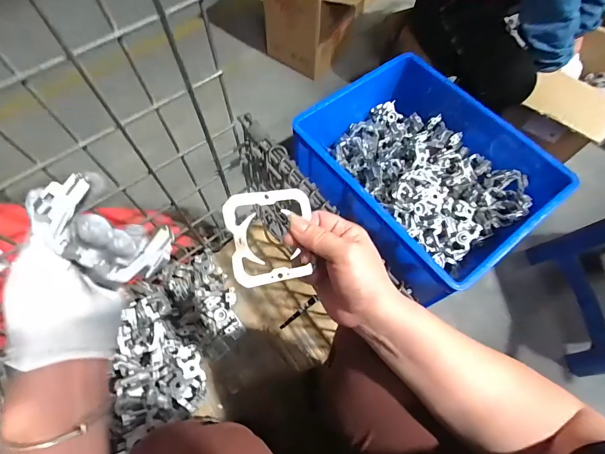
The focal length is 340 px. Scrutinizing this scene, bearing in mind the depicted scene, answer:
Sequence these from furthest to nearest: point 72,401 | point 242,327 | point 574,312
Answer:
point 574,312 > point 242,327 > point 72,401

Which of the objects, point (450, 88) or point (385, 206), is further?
point (450, 88)

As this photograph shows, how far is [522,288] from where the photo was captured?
34.54 inches

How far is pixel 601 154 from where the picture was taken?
1312 millimetres

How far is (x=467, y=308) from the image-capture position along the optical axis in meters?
0.872

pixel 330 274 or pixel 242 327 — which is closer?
pixel 330 274

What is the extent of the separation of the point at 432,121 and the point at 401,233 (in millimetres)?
402

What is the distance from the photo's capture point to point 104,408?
25.0 cm

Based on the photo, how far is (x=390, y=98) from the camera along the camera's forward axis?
37.83 inches

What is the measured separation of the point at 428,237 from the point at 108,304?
680 mm

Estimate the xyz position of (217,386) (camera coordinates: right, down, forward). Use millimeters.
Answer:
(-176, 331, 702)

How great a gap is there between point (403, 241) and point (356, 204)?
0.152 metres

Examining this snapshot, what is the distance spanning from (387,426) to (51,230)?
32.7 centimetres

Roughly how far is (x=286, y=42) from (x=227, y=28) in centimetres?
44.3

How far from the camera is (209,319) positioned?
0.728 metres

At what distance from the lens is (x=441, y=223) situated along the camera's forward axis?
0.743 meters

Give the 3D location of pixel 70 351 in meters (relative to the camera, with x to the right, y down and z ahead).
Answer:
(-0.159, 0.085, 0.232)

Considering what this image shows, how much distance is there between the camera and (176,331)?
0.713 metres

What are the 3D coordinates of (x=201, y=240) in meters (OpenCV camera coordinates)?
(-0.233, 0.032, 0.780)

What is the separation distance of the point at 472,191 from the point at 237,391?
2.350ft

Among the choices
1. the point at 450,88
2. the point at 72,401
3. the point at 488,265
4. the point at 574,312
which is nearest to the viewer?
the point at 72,401

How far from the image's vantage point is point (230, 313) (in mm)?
757

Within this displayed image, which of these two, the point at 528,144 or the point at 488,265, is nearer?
the point at 488,265
